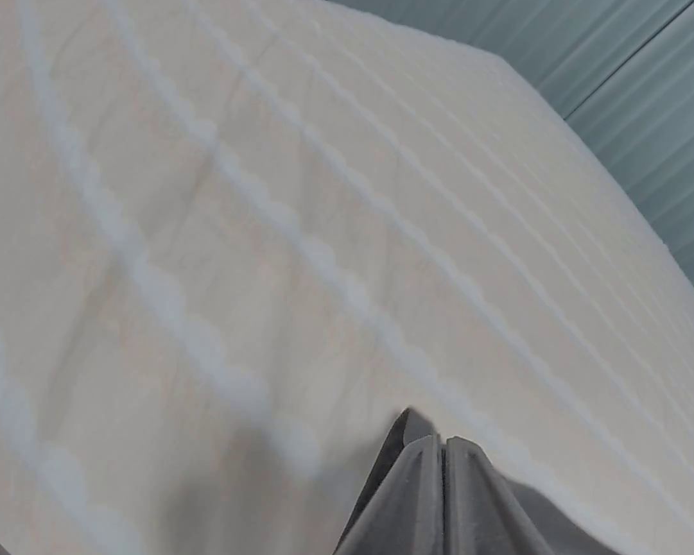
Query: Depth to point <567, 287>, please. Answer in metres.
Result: From the viewpoint of this photo, point <567, 287> is 0.295 metres away.
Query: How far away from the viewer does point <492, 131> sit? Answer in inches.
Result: Looking through the camera, point <492, 131> is about 17.1 inches away.
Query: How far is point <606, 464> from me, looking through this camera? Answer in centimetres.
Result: The distance between the lens and point <606, 464> is 18.9 centimetres.
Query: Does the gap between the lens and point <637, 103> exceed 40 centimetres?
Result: Yes
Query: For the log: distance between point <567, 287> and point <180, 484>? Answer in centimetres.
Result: From point <567, 287> to point <180, 484> it is 35.1 centimetres.
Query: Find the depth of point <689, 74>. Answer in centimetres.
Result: The range from the camera to point <689, 74> is 67.7 centimetres.
